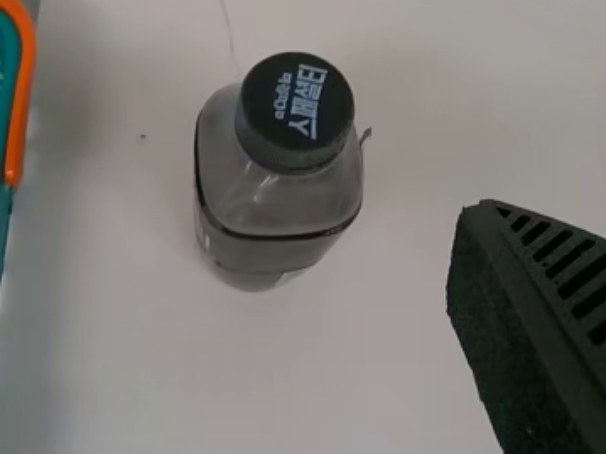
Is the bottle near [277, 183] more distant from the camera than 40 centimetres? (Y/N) N
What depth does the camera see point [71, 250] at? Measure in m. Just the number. 0.356
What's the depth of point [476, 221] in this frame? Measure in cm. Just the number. 10.9
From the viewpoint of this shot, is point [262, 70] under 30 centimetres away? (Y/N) Y
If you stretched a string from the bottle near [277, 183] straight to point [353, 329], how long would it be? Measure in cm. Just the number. 16.1
